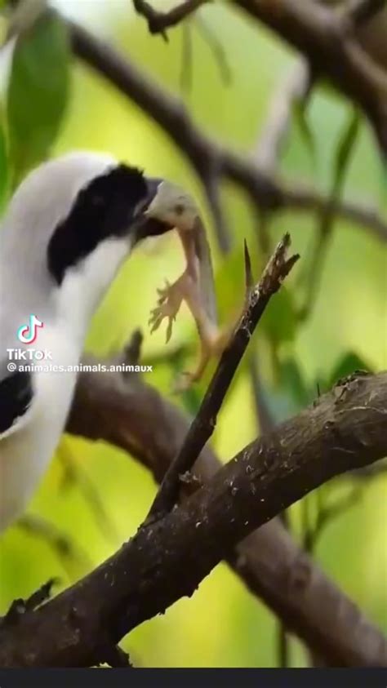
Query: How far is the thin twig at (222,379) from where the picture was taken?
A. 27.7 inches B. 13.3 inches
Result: B
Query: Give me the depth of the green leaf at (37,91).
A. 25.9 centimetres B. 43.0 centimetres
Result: B
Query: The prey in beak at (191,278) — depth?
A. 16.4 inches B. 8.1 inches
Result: A
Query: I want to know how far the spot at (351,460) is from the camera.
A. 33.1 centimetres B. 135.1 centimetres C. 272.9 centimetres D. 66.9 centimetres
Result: A
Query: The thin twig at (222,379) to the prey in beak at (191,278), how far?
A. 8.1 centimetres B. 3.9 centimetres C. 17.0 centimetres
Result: A
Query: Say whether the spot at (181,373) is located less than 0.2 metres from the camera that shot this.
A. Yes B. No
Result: B
